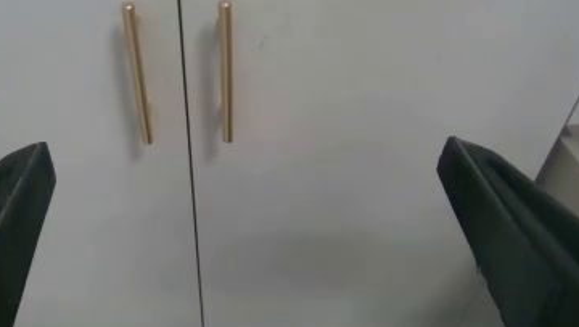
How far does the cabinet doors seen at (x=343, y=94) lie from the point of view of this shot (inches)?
20.1 in.
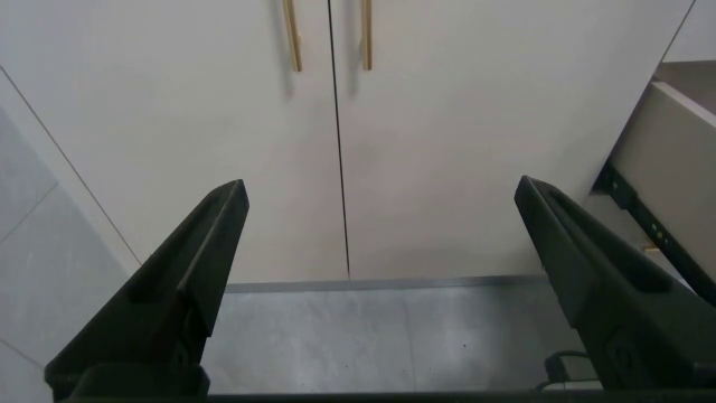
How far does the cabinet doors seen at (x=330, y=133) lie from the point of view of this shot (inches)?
18.8 in.
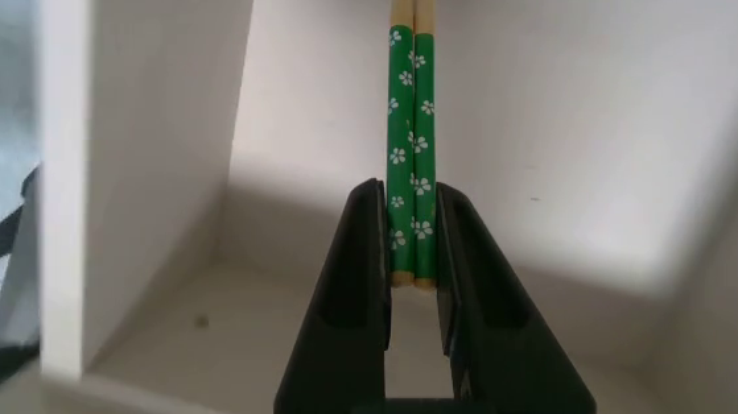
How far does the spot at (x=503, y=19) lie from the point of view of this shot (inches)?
9.8 in.
